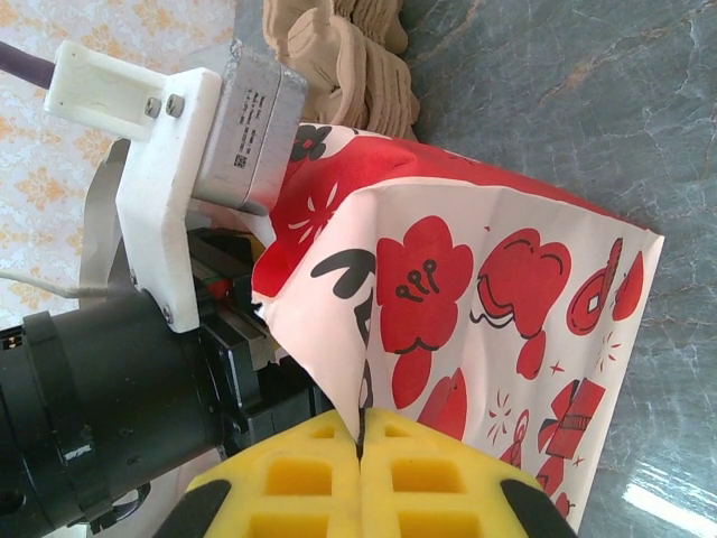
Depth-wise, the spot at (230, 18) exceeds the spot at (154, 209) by 63.0cm.
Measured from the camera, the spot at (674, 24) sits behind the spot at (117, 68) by 12.5cm.
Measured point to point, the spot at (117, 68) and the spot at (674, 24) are 28.6cm apart.
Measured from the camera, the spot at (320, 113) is 36.7cm away.
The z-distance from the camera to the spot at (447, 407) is 13.8cm.
